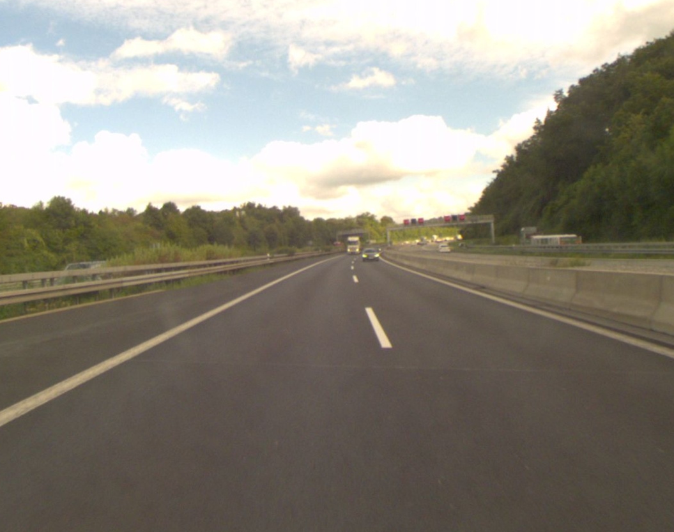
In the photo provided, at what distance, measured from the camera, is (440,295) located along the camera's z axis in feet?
61.9

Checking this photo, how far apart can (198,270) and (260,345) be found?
67.3ft

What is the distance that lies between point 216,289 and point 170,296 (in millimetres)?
2892

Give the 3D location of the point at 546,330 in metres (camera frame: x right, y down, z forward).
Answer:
(3.79, 1.18, 10.88)

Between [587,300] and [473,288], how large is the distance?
9.26 meters

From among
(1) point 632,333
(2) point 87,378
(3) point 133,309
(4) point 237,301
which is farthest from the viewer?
(4) point 237,301

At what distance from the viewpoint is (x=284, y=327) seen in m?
12.1

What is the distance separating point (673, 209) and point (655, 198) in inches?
178

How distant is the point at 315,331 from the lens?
37.4ft

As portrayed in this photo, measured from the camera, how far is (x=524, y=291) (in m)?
17.0

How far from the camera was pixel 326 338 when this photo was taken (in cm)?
1071

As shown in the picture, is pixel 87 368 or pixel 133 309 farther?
pixel 133 309

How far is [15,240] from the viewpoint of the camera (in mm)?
72826

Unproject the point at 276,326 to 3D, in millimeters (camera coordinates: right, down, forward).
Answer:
(-1349, 1281, 12373)

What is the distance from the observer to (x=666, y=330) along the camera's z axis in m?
9.57

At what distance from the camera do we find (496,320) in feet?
41.7

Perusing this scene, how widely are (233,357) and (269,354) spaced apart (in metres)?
0.59

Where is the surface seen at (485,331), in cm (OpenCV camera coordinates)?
(271, 121, 1100)

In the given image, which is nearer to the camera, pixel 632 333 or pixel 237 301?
pixel 632 333

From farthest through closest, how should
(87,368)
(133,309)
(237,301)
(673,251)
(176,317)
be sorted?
(673,251) > (237,301) > (133,309) > (176,317) > (87,368)

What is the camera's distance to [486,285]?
21.2 m

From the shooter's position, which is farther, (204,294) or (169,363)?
(204,294)

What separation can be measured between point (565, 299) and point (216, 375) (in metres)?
9.29
